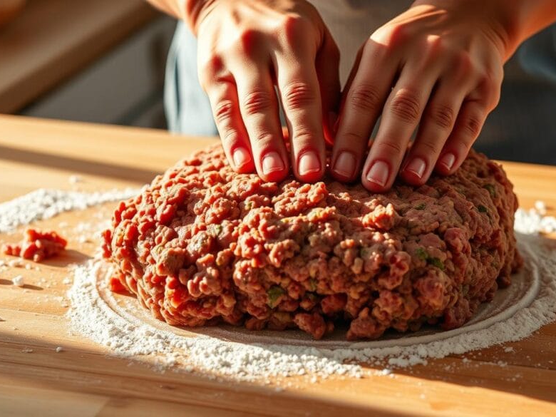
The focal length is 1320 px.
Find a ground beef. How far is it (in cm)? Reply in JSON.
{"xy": [316, 249], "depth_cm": 69.9}
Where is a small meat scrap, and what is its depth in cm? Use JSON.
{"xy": [37, 245], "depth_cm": 79.5}
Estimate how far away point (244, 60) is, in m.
0.771
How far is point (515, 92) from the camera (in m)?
0.963
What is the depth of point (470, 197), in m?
0.759
